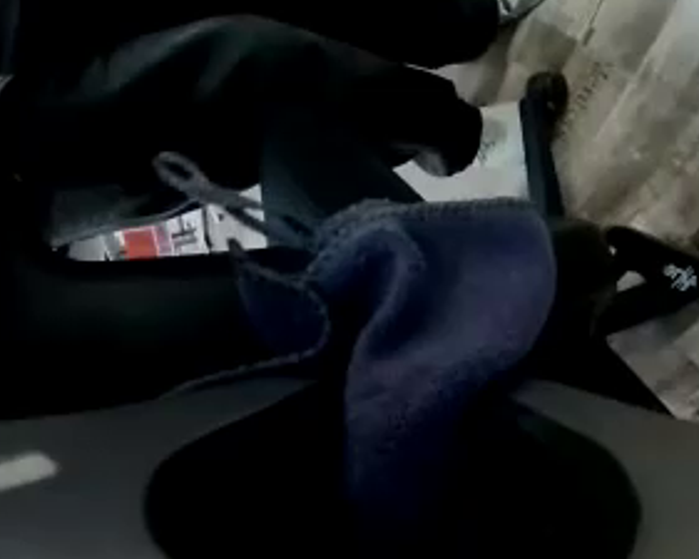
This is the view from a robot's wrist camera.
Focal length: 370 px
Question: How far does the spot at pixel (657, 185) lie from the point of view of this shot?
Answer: That's 40.7 cm.

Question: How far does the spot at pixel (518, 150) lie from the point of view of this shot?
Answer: That's 55.9 cm.

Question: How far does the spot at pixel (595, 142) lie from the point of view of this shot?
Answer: That's 46.1 cm.

